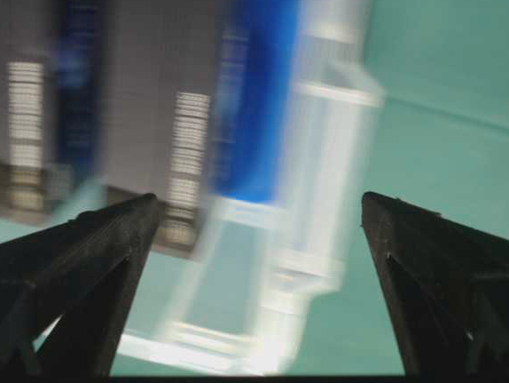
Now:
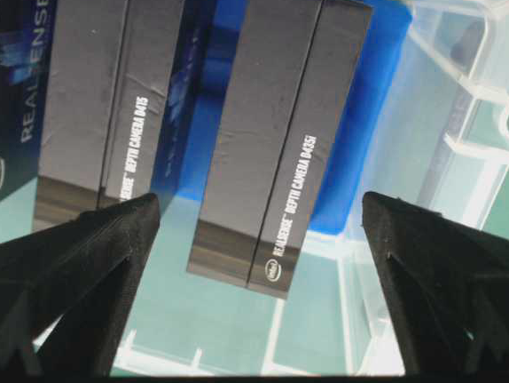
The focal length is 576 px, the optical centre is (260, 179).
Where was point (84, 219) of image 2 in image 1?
on the gripper
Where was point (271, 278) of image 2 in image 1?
[171, 240]
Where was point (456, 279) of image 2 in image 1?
on the gripper
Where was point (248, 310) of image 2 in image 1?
[163, 276]
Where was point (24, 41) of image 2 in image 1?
out of view
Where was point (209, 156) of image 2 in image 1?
hidden
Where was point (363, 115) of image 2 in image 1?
[272, 78]
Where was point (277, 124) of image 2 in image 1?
[157, 84]
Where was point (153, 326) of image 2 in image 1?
hidden
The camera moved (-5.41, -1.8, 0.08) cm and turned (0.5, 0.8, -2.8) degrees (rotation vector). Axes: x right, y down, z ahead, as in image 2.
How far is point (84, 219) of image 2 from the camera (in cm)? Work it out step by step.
Same point in image 1: it moves with the camera, so can't triangulate
Estimated depth: about 12.7 cm
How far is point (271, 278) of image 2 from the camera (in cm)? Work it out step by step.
Same point in image 1: (171, 240)
Lens distortion: small
Without the rotation = (171, 240) rotated by (-0.5, -0.8, 2.8) degrees = (160, 241)
Disparity in x = 160 - 271 = -111 px
Pixels from centre = 160 - 260 = -100 px
Depth = (focal length * move right - pixels from centre * move ahead) / disparity = (576 * (-5.41) - (-100) * 0.08) / (-111) = (-3116.16 - (-8)) / (-111) = -3108.16 / (-111) = 28.0 cm
